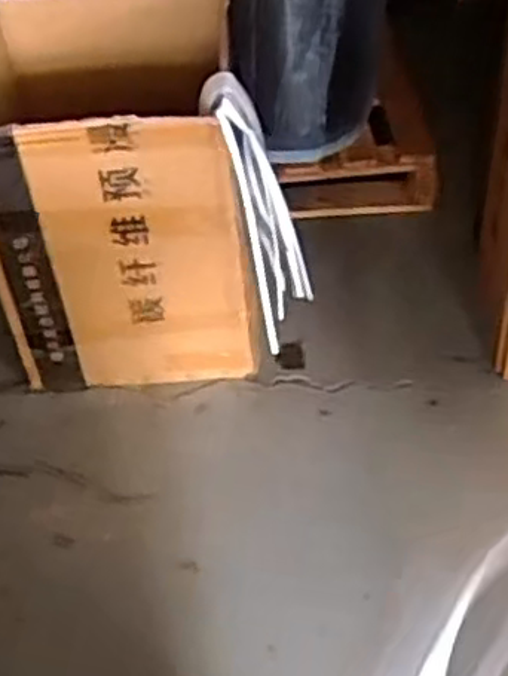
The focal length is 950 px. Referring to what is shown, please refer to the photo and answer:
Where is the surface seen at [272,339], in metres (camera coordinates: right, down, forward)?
(0.030, 0.001, 1.611)

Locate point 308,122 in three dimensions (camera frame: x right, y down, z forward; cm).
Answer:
(11.0, -44.4, 192.7)

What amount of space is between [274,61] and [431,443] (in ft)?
2.581

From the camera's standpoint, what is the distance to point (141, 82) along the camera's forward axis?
1751 millimetres

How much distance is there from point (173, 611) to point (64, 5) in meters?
1.016

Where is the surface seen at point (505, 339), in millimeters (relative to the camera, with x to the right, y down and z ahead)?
(451, 1, 1725)

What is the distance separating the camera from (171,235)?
4.923 ft

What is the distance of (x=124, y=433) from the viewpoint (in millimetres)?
1644

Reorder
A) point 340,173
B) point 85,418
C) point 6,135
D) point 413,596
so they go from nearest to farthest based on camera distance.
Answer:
1. point 6,135
2. point 413,596
3. point 85,418
4. point 340,173

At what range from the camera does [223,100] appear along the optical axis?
4.448 ft

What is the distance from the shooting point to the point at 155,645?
1.426 meters

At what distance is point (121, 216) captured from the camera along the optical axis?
1467 millimetres

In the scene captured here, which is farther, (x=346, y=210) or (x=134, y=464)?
(x=346, y=210)

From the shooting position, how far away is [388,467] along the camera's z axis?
1.617 m

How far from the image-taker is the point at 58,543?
4.962 ft

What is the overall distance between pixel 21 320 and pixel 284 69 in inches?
28.29

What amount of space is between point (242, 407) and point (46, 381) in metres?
0.360

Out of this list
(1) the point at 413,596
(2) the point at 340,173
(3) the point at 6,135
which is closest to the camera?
(3) the point at 6,135

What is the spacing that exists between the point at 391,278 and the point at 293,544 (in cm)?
52.5

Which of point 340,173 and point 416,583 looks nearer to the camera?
point 416,583

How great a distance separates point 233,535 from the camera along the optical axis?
5.048 ft

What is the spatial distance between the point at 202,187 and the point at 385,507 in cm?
60.1
